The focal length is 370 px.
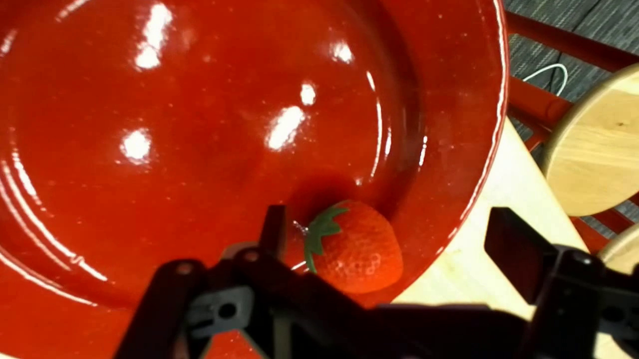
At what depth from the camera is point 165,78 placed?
0.463 feet

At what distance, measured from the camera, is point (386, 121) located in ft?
0.578

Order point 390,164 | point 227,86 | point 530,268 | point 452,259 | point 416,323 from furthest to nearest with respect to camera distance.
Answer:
point 452,259 → point 390,164 → point 227,86 → point 530,268 → point 416,323

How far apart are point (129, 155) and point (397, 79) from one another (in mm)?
121

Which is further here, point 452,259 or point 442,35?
point 452,259

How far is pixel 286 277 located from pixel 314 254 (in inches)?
2.91

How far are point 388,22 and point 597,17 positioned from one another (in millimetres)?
1503

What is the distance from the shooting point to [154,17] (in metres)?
0.130

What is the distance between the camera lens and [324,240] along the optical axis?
0.169 metres

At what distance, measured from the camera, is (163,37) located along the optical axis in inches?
5.29

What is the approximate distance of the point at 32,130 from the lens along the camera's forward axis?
0.454 feet

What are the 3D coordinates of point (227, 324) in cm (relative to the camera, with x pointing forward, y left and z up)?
(11.3, 2.8, -4.5)

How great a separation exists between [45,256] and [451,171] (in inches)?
7.60

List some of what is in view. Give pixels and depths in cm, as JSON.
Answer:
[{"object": "glossy red plate", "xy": [224, 125], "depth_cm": 15.7}]

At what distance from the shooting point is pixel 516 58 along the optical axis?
1.250 metres

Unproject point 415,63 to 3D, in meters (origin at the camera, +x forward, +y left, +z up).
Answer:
(0.160, -0.042, 0.051)

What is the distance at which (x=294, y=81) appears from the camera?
6.10 inches

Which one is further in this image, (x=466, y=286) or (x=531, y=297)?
(x=466, y=286)
